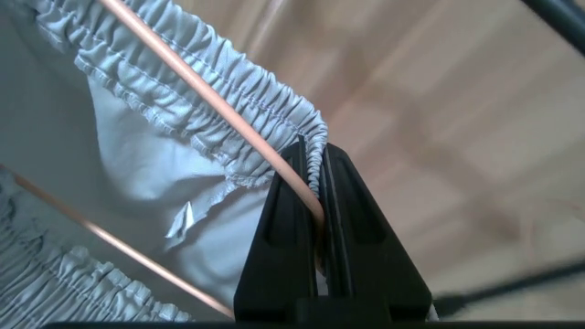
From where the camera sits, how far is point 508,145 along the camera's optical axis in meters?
0.57

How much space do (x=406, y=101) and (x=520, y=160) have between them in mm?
247

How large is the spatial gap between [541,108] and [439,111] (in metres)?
0.17

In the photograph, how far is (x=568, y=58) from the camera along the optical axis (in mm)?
480

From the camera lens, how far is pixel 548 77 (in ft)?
1.64

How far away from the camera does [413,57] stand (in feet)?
1.89

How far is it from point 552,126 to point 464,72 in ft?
0.59

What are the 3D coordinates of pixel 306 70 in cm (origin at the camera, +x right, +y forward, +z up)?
(3.5, 68.2, 21.7)

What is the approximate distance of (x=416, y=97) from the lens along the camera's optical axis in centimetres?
60.8

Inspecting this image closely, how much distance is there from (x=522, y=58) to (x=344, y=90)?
0.32 metres

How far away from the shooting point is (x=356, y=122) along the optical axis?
69.1 cm

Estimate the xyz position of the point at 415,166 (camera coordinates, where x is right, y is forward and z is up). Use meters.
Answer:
(0.284, 0.676, -0.004)

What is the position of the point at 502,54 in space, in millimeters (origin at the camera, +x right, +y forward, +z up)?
(369, 512, 194)

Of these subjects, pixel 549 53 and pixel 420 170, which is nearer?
pixel 549 53

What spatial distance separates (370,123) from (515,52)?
0.29 metres

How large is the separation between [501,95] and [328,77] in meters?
0.34

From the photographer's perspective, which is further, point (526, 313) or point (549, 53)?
point (526, 313)

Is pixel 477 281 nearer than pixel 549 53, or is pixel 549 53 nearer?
pixel 549 53

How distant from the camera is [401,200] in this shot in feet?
2.40

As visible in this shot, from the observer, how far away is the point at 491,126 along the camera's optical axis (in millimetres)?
570

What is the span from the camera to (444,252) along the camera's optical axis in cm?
73.4
